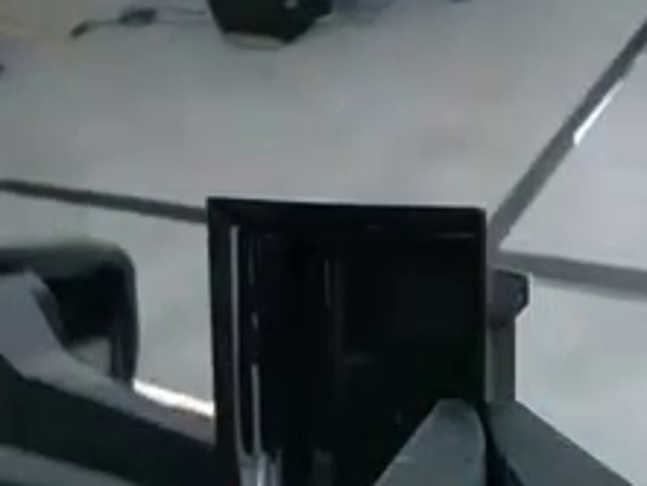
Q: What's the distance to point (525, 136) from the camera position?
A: 2.55 m from the camera.
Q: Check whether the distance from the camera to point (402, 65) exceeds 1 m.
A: yes
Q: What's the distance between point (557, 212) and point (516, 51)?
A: It's about 0.88 m.
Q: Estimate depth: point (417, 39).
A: It's roughly 3.27 m from the lens.
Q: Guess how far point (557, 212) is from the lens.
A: Somewhere near 2.25 m.
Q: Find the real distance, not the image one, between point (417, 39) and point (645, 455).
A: I'd say 1.99 m.
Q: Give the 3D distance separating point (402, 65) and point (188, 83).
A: I'd say 0.89 m.
